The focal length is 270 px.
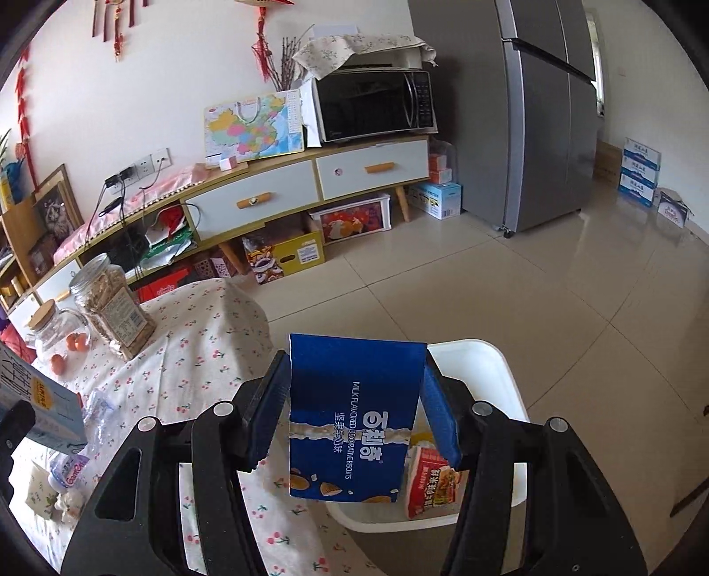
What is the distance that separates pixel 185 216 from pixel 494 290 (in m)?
1.116

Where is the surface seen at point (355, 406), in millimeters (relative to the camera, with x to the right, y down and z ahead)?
(0, 48, 105)

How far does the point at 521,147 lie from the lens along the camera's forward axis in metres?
0.745

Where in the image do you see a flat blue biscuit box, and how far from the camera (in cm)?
(355, 421), 10.5 cm

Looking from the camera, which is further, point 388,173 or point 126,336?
point 388,173

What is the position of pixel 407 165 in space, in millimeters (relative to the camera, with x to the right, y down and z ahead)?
(213, -501, 1017)

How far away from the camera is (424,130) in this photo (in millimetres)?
939

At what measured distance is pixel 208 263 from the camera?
1024 mm

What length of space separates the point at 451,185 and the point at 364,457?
1245mm

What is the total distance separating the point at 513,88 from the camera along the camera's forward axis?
63.0cm

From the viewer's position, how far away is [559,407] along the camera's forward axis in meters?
0.445

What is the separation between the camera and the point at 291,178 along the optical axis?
2.906ft

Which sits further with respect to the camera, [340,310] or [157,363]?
[340,310]

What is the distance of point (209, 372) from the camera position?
0.951 feet

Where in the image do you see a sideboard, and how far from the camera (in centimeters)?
(309,186), 93.0 centimeters

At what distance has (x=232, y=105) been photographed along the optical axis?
84.7 cm

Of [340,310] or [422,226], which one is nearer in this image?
[340,310]

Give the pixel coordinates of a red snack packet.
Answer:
(431, 480)

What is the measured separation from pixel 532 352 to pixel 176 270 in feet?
4.099

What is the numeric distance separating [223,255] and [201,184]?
1.044 feet

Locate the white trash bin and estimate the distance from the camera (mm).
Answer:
[500, 377], 293 mm
